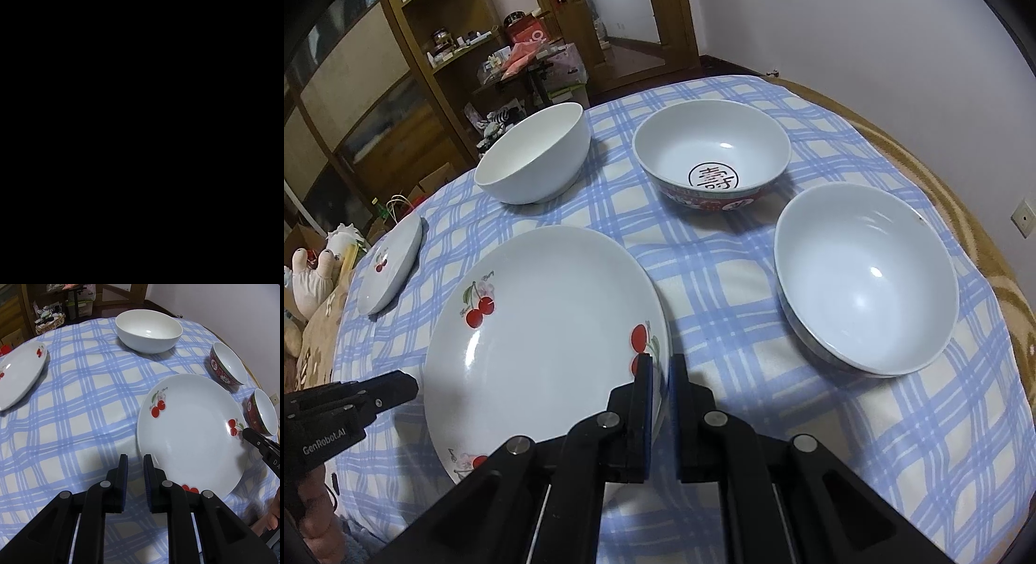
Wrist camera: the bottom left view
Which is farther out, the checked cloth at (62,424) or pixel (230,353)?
pixel (230,353)
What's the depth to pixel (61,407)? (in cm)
17.2 centimetres
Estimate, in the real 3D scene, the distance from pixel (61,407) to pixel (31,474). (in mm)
108 millimetres
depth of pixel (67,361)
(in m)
0.200 metres
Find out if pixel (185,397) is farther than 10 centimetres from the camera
yes
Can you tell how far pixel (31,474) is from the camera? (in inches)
4.8 inches
